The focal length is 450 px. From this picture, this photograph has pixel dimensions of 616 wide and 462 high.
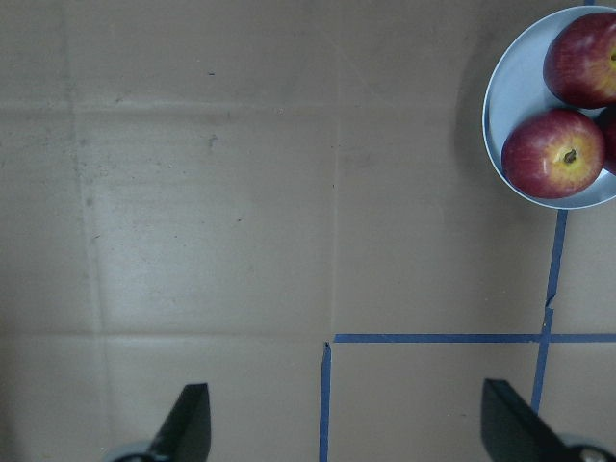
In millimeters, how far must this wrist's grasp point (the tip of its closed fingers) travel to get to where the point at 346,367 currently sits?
342

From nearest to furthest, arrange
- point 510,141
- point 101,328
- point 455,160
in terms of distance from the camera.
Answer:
point 510,141, point 455,160, point 101,328

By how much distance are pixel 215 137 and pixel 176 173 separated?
0.172ft

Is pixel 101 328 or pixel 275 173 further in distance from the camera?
pixel 101 328

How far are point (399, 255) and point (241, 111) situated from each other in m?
0.214

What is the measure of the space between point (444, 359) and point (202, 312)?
267mm

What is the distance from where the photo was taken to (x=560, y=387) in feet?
1.646

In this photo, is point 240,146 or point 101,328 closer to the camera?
point 240,146

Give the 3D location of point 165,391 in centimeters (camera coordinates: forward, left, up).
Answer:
(48.9, 15.8, -17.4)

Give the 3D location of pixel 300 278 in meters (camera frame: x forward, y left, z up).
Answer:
(0.465, 0.009, -0.048)

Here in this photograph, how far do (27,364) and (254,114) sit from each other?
0.361 metres

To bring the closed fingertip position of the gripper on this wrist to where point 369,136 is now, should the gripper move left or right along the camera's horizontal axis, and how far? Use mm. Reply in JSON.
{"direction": "right", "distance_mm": 46}

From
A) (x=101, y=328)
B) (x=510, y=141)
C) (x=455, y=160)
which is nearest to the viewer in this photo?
(x=510, y=141)

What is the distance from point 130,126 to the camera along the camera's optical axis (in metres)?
0.427

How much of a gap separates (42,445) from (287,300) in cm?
32.6

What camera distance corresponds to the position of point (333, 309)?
473mm

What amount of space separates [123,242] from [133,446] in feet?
0.785

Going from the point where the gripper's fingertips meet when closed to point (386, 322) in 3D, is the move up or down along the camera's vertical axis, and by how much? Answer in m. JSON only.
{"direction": "down", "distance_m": 0.039}

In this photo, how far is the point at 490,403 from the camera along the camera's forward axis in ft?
0.455

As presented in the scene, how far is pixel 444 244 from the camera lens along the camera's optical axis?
1.509ft

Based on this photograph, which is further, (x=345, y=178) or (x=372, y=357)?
(x=372, y=357)

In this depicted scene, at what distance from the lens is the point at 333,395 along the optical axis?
0.497 metres

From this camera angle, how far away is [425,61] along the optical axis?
41.9 cm

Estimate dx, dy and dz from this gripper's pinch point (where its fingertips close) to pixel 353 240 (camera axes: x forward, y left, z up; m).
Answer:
(0.296, -0.033, 0.050)

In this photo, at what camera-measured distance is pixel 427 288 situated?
470mm

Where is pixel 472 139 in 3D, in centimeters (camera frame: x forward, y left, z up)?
(43.6, -15.9, 9.1)

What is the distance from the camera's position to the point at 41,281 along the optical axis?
0.458 metres
